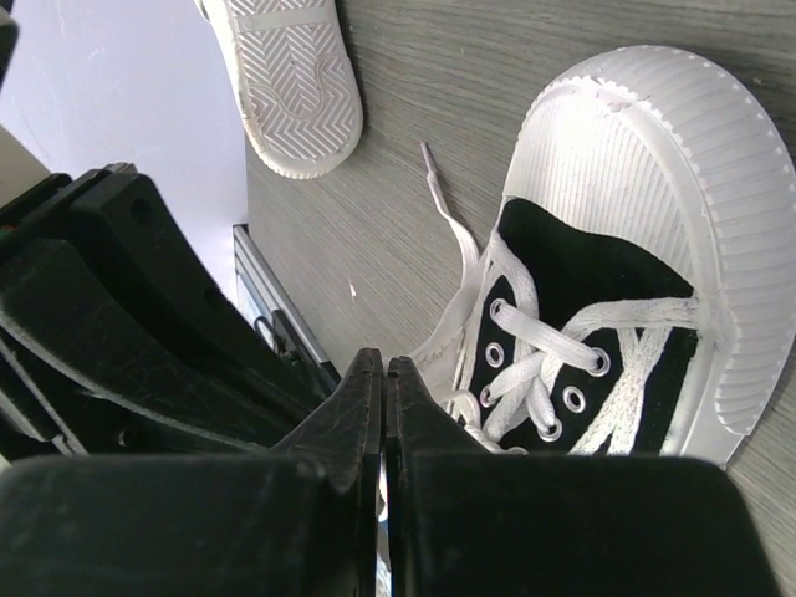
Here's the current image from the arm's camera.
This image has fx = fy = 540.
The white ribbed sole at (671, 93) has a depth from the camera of 13.5 cm.
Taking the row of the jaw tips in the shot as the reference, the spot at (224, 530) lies below it.
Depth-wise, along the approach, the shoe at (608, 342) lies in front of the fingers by 0.7 cm.
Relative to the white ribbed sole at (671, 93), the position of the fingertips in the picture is lower.
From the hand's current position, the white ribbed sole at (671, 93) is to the right.
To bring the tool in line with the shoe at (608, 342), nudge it right.
